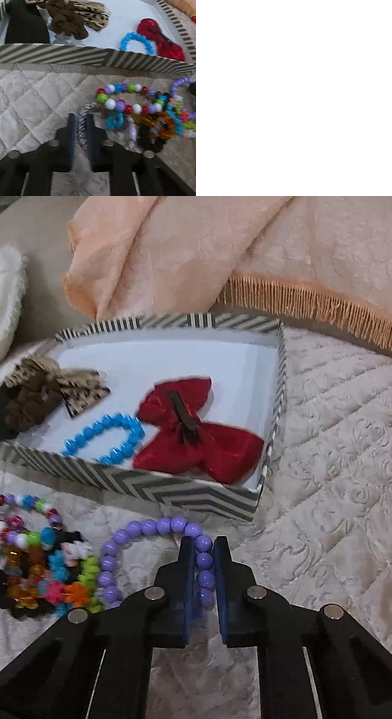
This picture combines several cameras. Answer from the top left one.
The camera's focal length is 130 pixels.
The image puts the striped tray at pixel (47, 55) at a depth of 12.2 cm.
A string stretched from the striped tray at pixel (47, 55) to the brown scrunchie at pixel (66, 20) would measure 5.0 cm.
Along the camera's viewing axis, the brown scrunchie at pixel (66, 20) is 12.9 cm out.
